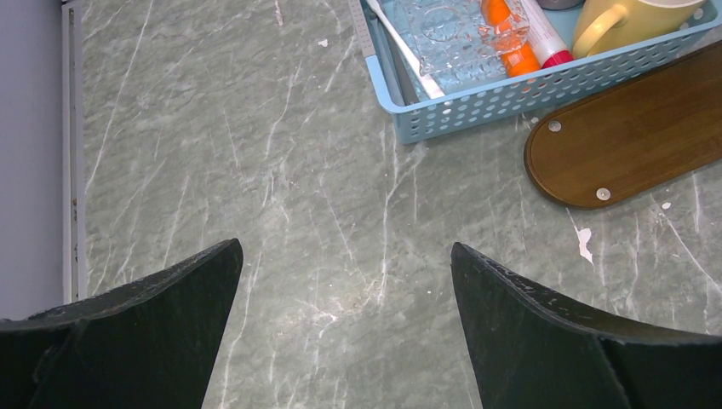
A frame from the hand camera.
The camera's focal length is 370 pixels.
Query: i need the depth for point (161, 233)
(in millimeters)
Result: 405 mm
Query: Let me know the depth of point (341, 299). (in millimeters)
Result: 357 mm
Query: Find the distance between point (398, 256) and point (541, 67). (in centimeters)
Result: 24.0 cm
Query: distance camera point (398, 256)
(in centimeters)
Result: 36.1 cm
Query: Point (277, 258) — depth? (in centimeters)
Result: 37.8 cm
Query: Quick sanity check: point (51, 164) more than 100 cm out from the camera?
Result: no
